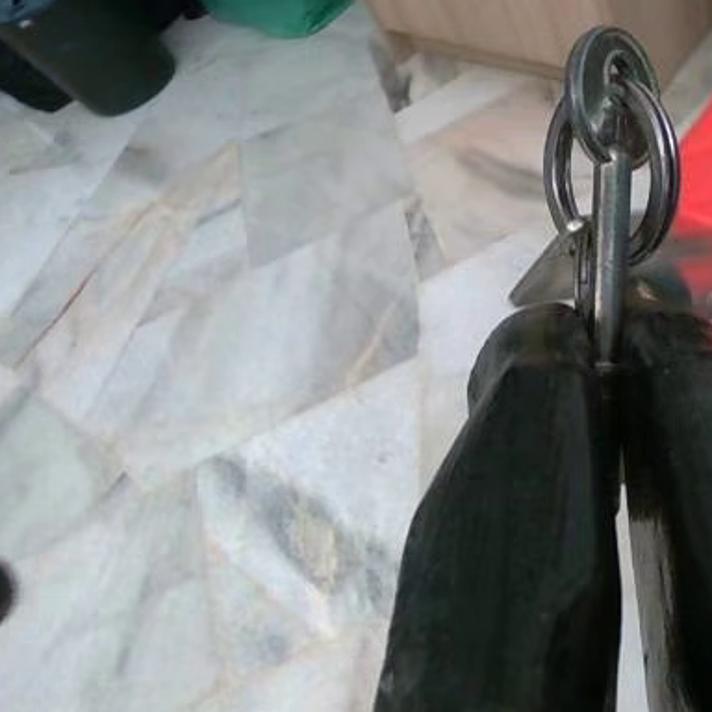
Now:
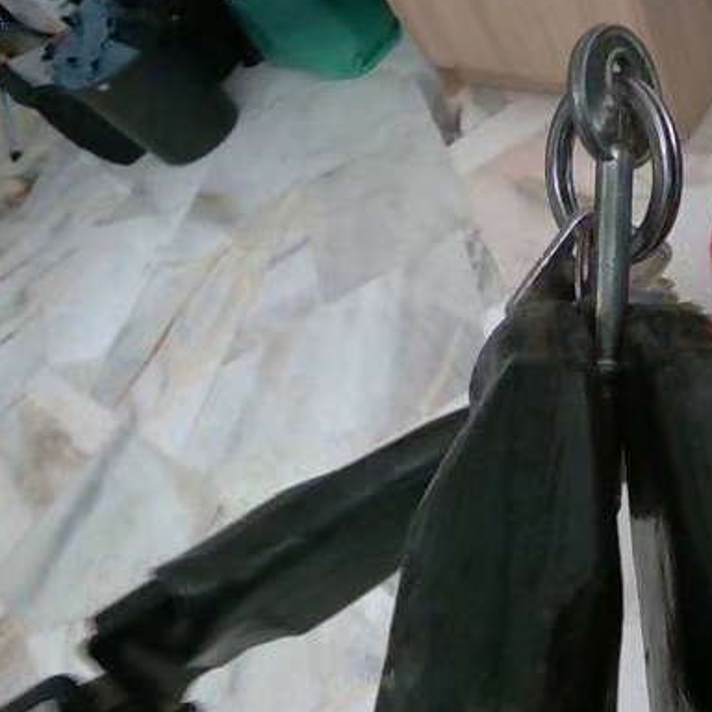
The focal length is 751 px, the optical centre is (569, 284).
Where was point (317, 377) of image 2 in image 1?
[239, 343]
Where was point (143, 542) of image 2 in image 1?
[36, 510]
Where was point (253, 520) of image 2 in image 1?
moved
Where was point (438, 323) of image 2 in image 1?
[371, 293]
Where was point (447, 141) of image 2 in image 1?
[394, 109]
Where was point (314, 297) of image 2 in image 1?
[241, 260]
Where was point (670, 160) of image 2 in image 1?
on the gripper
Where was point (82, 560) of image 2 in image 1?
out of view
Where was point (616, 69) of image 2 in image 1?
on the gripper
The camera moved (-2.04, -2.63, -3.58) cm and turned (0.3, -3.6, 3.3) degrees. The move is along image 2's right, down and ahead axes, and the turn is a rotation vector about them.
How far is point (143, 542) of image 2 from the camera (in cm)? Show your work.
Same point in image 1: (36, 510)
Lens distortion: small
Without the rotation = (36, 510) rotated by (-0.3, 3.6, -3.3) degrees = (116, 533)
Parallax in x = 116 - 143 = -27 px
Pixels from centre = 116 - 569 = -453 px
Depth = (focal length * move right - pixels from centre * move ahead) / parallax = (751 * (-2.04) - (-453) * (-3.58)) / (-27) = (-1532.04 - 1621.74) / (-27) = -3153.78 / (-27) = 116.8 cm
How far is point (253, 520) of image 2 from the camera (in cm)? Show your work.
Same point in image 1: it moved, so can't triangulate
Depth: about 20.3 cm
